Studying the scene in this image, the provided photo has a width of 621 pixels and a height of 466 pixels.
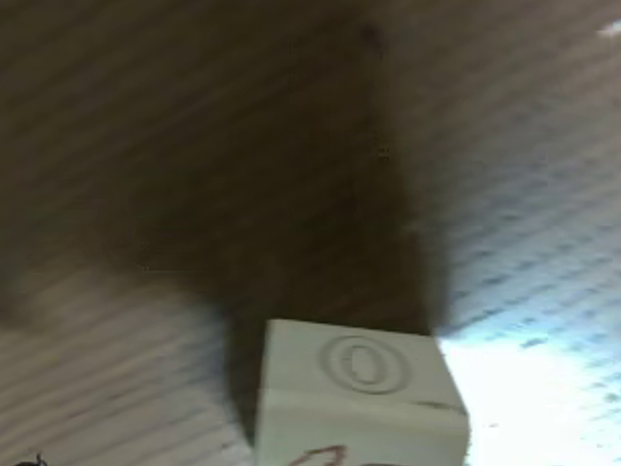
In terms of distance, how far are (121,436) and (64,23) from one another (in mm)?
74

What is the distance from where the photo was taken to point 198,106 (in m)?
0.108

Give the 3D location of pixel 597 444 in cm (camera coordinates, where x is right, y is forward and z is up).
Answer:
(5.5, 12.5, -4.1)

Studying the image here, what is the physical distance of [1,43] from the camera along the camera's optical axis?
0.105 metres

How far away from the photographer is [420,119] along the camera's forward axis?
10.9 centimetres

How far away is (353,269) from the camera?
4.54 inches

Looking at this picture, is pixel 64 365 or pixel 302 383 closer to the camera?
pixel 302 383

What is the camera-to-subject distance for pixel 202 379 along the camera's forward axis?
0.396 ft

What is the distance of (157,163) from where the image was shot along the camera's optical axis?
0.361 feet

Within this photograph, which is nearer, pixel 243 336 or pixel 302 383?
pixel 302 383

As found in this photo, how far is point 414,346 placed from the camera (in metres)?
0.113

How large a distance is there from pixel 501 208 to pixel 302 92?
3.9 centimetres

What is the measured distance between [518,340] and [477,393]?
0.041 ft

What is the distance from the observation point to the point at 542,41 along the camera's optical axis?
0.106 meters

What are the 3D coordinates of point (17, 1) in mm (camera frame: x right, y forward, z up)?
(-46, 103, 36)

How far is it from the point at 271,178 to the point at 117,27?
0.034 meters

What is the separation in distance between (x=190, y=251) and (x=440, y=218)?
0.142 ft

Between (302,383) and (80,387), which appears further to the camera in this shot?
(80,387)

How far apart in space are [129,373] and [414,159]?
64 millimetres

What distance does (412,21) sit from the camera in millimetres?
105

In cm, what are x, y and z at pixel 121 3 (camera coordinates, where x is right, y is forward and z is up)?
(-2.9, 10.3, 3.6)
